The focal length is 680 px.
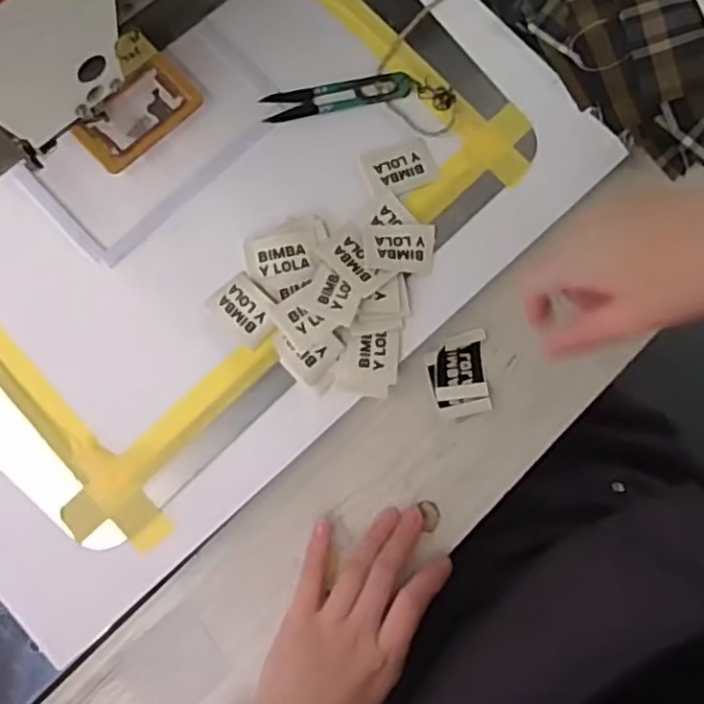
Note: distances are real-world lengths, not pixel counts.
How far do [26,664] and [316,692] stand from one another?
0.549 feet

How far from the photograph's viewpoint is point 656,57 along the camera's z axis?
17.91 inches

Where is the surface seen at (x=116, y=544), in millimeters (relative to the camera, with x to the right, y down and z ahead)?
(-144, 116, 428)

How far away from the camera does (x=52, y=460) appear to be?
42.8 centimetres

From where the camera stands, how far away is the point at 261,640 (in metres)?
0.440

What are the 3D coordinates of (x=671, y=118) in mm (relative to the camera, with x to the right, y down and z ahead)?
(229, -167, 477)

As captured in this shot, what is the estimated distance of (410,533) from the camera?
439 millimetres

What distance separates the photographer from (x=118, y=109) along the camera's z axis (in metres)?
0.464

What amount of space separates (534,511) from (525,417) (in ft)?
0.306

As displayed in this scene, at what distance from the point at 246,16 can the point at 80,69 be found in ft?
0.569

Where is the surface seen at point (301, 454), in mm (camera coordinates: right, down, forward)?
(-33, 65, 451)

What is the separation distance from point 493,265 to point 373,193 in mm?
96

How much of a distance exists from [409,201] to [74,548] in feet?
0.998

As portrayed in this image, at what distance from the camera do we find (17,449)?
1.408 feet

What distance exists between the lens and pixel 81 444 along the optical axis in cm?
42.9

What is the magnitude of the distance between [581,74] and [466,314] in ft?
0.636

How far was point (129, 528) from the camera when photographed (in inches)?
16.77

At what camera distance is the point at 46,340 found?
1.430 ft
